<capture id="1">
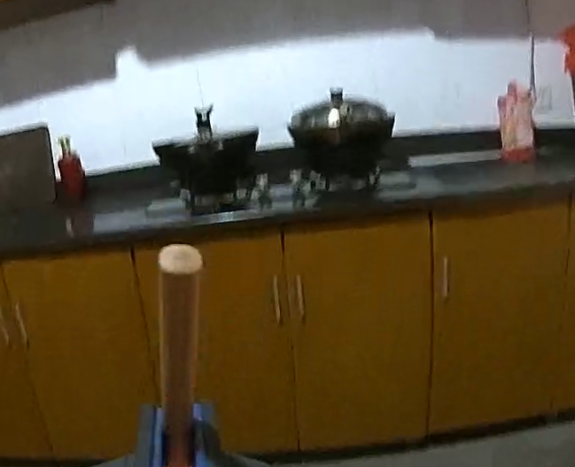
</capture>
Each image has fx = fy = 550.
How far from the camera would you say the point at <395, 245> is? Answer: 1.35 m
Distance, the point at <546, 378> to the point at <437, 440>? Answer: 0.39 m
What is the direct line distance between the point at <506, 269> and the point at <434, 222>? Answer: 0.25 m
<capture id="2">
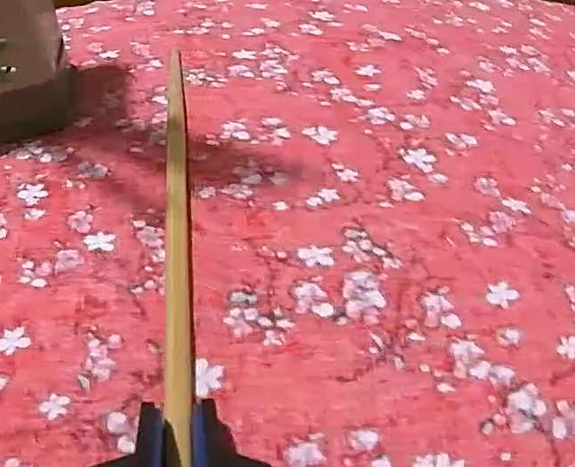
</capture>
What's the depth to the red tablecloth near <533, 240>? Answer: 0.17 m
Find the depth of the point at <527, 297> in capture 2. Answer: 0.16 m
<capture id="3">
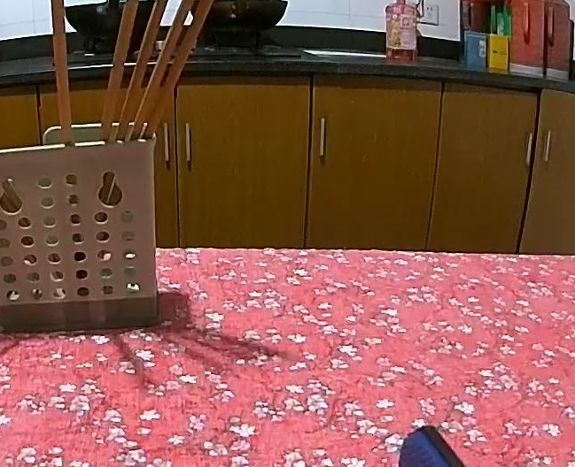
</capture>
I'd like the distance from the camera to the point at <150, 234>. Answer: 0.38 m
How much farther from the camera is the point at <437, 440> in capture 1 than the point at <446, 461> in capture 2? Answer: 1.44 m
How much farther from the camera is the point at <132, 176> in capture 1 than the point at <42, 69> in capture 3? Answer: 0.45 m
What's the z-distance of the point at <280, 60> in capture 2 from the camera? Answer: 0.25 m
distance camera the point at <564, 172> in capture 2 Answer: 0.20 m
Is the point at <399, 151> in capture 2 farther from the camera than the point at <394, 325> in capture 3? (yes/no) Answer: no
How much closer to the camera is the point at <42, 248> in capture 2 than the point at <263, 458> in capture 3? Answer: 0.11 m
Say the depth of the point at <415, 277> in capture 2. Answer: 0.16 m
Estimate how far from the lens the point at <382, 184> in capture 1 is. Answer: 1.48 m
